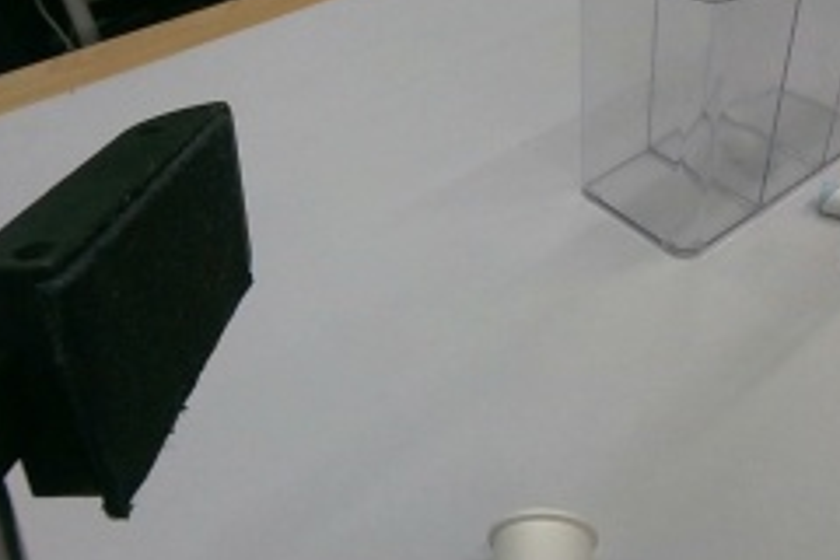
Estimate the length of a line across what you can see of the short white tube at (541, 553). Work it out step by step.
True span ≈ 2.4 cm
Opposite edges: (491, 553), (593, 553)
Span in the image = 593 − 491 = 102 px
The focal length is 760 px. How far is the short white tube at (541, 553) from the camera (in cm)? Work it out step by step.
Distance from the camera = focal length × true span ÷ span in the image = 760 × 2.4 ÷ 102 = 17.9 cm
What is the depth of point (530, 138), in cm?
35.4
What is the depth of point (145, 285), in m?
0.077
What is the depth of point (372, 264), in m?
0.293
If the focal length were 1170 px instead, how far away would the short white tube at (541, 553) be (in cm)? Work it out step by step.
Distance from the camera = focal length × true span ÷ span in the image = 1170 × 2.4 ÷ 102 = 27.5 cm
